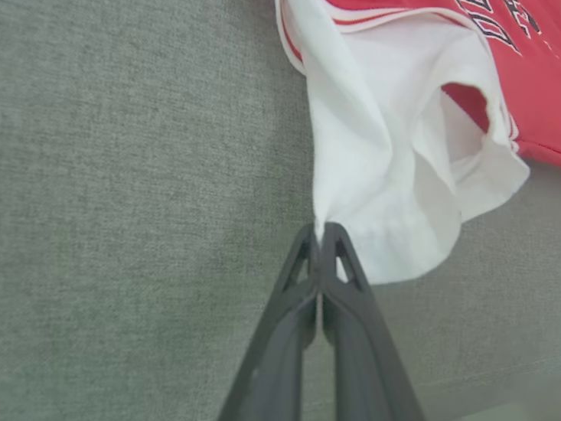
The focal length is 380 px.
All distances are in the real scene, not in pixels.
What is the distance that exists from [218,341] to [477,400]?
143 mm

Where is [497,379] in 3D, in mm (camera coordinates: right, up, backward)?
(118, -92, -188)

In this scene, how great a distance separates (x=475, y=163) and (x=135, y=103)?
16.3 centimetres

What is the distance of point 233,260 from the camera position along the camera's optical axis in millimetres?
139

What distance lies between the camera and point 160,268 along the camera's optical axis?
0.128 metres

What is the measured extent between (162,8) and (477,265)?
0.194 meters

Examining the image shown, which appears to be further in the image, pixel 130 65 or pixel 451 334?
pixel 451 334

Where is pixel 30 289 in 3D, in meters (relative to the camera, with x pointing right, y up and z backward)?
(-0.072, -0.023, -0.112)

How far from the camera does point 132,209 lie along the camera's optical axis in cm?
12.8

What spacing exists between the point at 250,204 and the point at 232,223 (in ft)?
0.034

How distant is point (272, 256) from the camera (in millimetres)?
146

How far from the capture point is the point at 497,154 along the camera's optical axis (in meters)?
0.188

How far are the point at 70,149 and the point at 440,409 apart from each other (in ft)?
0.619

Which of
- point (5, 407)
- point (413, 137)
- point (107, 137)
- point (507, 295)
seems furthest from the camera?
point (507, 295)

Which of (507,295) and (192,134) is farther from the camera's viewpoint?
(507,295)

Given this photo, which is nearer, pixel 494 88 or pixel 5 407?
pixel 5 407

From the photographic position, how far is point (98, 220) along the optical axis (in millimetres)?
123

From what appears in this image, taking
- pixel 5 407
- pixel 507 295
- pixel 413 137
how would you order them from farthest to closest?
pixel 507 295, pixel 413 137, pixel 5 407

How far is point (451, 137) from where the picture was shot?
19.0 cm

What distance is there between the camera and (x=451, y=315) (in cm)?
18.1

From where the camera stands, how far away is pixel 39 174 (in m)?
0.118

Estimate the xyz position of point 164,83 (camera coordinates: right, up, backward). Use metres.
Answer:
(-0.042, 0.046, -0.142)

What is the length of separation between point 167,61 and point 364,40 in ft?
0.301
